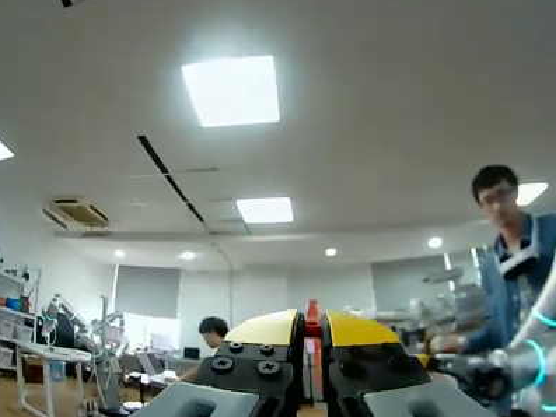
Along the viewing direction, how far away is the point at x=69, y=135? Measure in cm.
213.8 cm.
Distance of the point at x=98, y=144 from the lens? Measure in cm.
228.9 cm.
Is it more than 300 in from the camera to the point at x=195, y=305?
No.
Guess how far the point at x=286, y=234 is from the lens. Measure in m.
4.008 m.
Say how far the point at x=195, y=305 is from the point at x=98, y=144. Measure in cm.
380.9 cm.
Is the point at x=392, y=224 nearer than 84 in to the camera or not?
No.
